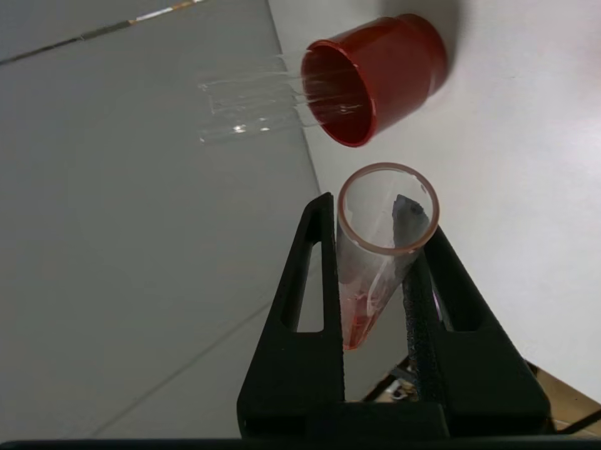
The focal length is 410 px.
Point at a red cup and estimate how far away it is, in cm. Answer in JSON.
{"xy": [379, 63], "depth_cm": 27.5}
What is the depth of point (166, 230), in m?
0.48
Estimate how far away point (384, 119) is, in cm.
29.0
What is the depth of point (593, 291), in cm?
33.0
